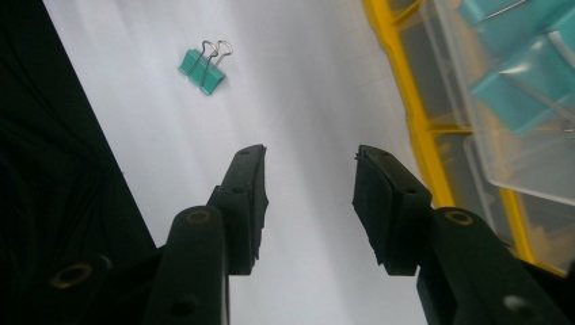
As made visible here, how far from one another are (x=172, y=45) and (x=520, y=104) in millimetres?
306

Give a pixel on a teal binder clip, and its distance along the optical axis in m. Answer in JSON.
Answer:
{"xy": [202, 68], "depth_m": 0.302}

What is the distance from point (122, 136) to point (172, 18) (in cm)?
13.5

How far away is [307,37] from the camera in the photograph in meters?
0.325

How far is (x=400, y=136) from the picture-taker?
13.69 inches

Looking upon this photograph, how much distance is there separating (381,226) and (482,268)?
0.031m

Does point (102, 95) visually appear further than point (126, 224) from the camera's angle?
No

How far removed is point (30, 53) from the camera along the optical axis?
1.182ft

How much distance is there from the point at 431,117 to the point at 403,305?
0.781 ft

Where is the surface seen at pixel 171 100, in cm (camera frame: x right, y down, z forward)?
(-12.4, -6.6, 31.5)

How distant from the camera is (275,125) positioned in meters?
0.331

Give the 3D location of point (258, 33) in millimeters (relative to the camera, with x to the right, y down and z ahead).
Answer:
(-31, -140, 319)

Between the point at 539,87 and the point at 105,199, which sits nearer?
the point at 539,87

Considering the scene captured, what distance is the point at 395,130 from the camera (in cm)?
34.7

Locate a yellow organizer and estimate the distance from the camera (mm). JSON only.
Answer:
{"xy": [423, 127], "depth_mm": 321}

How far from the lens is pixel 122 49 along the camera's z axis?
0.998 feet

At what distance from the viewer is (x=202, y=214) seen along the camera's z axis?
7.3 cm

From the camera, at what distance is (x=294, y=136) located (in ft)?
1.099

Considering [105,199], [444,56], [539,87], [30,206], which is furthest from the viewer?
[105,199]
